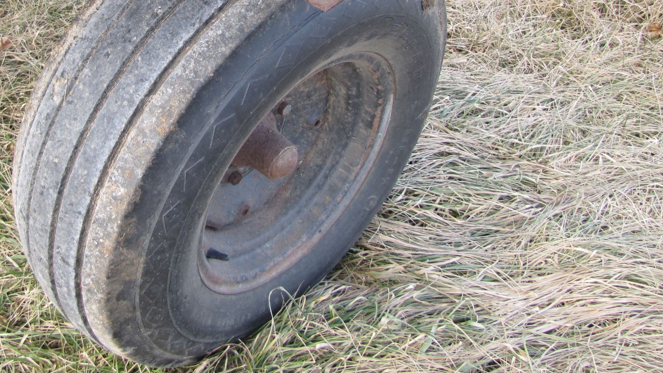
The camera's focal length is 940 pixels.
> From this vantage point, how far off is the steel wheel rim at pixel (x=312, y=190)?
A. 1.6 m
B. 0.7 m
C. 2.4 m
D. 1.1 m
A
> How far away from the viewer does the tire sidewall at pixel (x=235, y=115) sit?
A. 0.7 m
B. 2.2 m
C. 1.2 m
C
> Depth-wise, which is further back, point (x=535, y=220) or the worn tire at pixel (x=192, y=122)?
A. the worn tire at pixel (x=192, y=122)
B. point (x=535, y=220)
B
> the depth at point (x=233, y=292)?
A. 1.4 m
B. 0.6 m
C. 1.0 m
A
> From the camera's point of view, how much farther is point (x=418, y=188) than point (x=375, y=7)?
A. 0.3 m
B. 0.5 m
B
